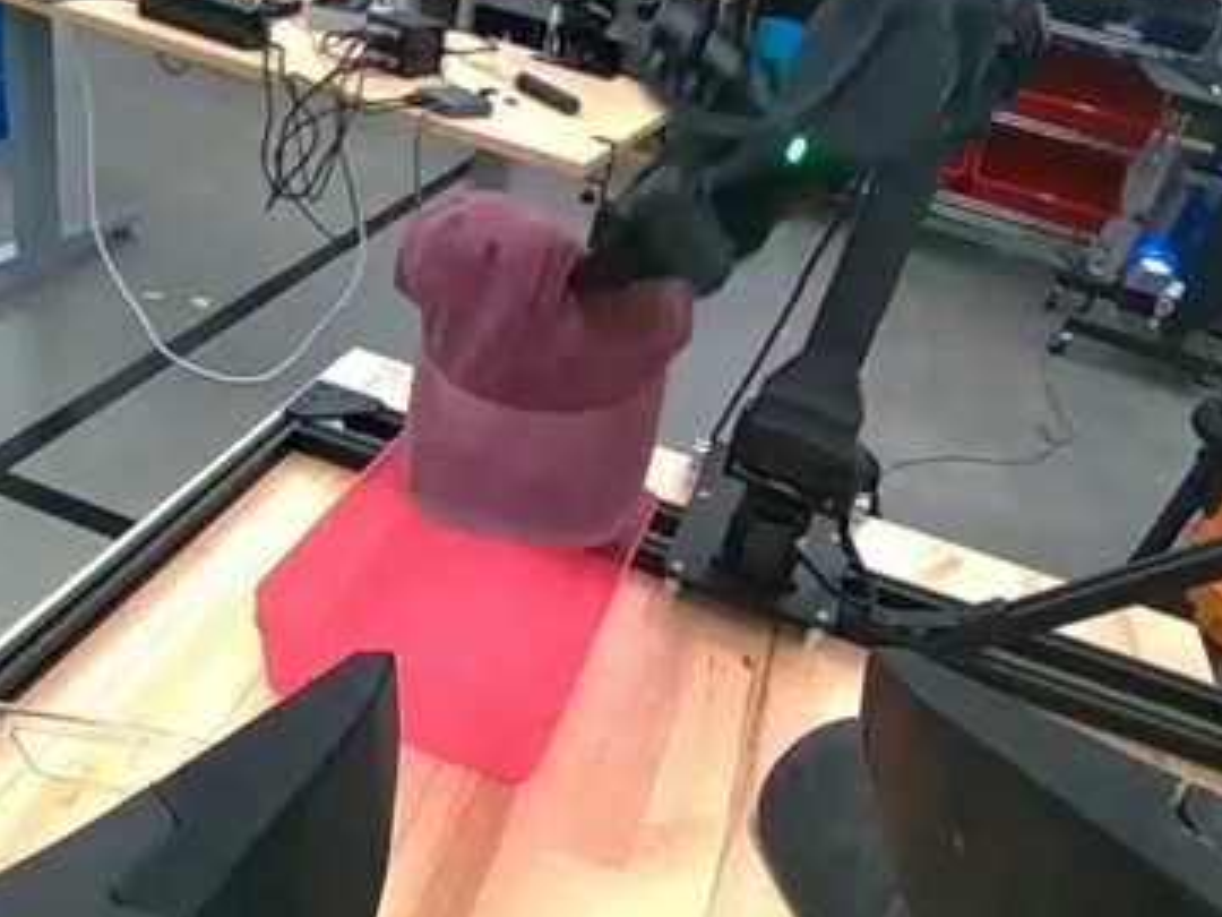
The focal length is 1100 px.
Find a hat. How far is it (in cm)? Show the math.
Location: (541, 358)
Endpoints: (476, 529), (563, 228)
Apparent size = √((563 − 476)² + (529 − 228)²) = 313 px
Actual size ≈ 17.8 cm
Depth = focal length × actual size / apparent size = 1100 × 17.8 / 313 = 62.6 cm
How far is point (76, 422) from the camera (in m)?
2.377
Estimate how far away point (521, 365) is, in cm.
59.1
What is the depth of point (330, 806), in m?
0.082
